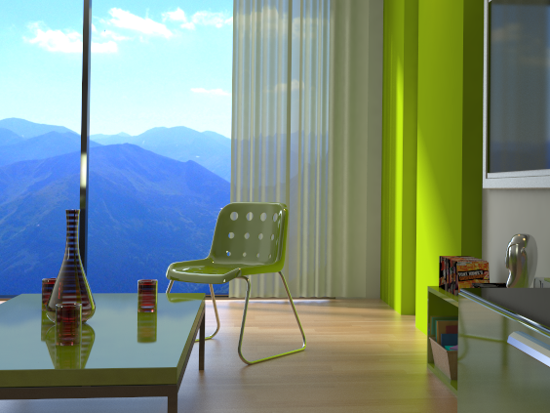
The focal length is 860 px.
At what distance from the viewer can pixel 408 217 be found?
5.73 meters

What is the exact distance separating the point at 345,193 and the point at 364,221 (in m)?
0.25

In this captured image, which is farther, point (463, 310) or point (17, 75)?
point (17, 75)

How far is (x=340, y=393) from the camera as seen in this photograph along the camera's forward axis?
353 centimetres

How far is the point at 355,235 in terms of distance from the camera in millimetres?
6495

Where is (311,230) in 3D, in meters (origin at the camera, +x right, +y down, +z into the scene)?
(0.28, 0.18, 6.48)

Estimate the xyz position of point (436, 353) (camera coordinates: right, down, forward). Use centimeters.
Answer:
(73, 67, 390)

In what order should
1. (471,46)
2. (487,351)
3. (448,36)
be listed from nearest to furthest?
(487,351), (471,46), (448,36)

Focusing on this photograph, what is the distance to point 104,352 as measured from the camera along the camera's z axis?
257 cm

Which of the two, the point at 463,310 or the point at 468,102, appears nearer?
the point at 463,310

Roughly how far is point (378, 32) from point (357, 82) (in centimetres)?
46

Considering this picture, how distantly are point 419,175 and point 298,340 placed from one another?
1230mm

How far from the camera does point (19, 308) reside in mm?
3540

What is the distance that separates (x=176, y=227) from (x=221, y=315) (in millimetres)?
7129

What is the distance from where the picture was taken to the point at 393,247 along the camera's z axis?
6053 mm

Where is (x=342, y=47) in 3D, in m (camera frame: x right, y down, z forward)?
(0.51, -1.20, 6.49)

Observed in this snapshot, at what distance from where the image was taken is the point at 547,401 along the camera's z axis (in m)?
1.49

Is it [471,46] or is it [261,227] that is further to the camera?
[261,227]

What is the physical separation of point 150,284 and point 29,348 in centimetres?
80

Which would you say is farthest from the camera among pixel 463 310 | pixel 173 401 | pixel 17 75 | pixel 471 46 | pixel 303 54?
pixel 17 75

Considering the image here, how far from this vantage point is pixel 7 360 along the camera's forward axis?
247cm

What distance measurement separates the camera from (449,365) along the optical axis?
3.66 metres

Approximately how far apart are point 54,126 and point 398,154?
774 centimetres
